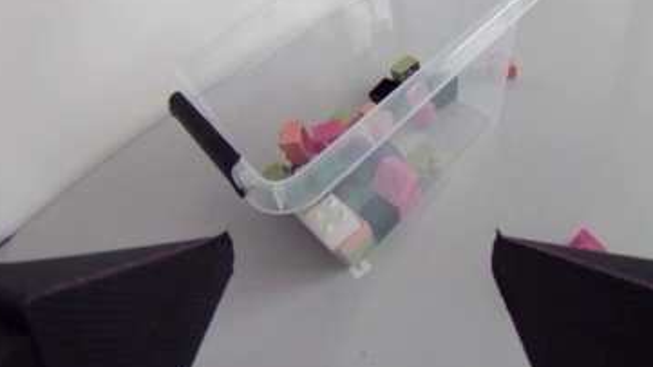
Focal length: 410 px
Q1. depth from camera for the spot at pixel x=536, y=208
Use inches.
A1. approximately 13.8in

Q2. Give the depth of the spot at pixel x=306, y=320 relative to the camera. Use inches.
A2. approximately 14.1in

Q3. Which one is closer up, the spot at pixel x=398, y=120 or the spot at pixel x=270, y=306?
A3. the spot at pixel x=398, y=120

